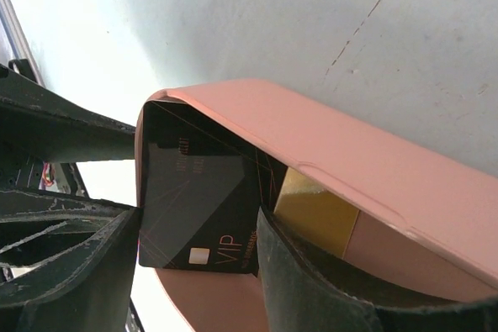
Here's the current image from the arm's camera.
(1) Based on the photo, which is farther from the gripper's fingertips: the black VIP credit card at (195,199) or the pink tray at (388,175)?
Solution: The pink tray
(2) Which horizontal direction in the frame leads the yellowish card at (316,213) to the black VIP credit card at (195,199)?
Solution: Left
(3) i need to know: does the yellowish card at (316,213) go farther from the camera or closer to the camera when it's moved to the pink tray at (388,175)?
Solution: Closer
